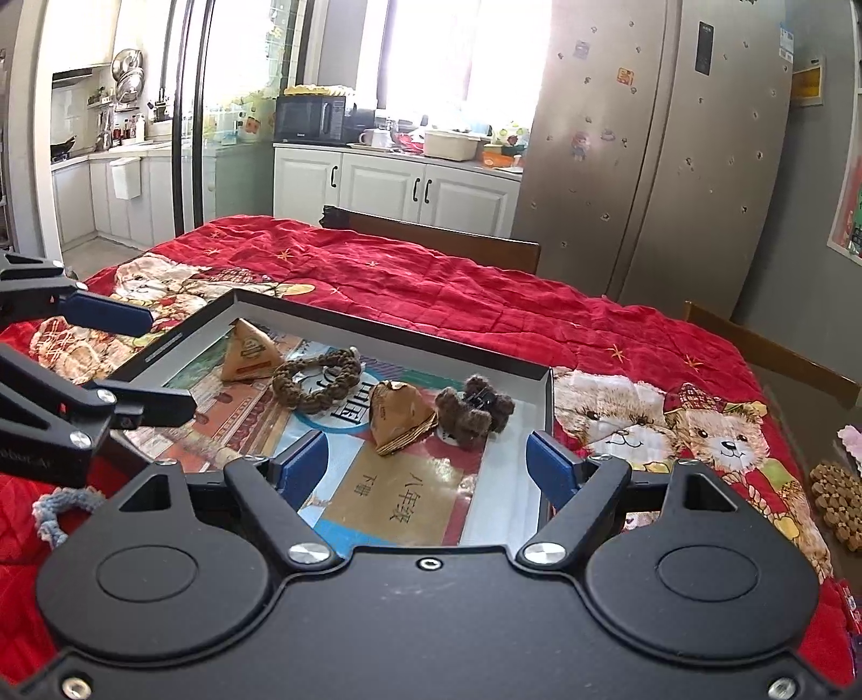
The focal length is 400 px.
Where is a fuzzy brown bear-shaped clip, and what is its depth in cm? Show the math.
Location: (473, 410)
Opposite edges: (442, 432), (497, 392)
Span in the image = sqrt((497 - 442)^2 + (432 - 392)^2) = 68 px
Actual span: about 5.1 cm
Distance from the camera = focal length * actual span / span in the image = 400 * 5.1 / 68 = 30.0 cm
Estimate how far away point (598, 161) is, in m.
1.162
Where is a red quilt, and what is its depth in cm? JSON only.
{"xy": [431, 280], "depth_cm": 55.0}
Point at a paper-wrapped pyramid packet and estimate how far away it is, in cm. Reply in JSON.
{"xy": [245, 352], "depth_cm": 30.2}
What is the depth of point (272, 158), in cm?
211.3
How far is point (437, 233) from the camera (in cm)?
79.3
